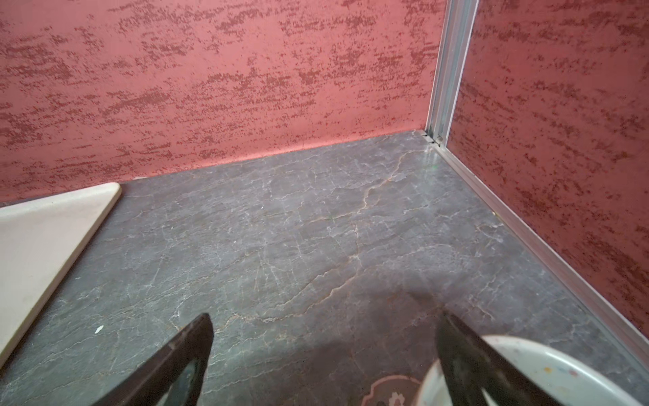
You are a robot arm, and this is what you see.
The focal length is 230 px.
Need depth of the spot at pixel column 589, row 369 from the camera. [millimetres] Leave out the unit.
89
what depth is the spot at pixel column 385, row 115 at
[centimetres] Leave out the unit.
46.2
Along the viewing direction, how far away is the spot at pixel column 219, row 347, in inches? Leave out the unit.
8.1
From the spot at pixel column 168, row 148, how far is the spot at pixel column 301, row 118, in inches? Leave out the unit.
10.5
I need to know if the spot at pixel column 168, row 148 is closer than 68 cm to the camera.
Yep.
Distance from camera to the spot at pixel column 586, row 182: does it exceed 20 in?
Nope.
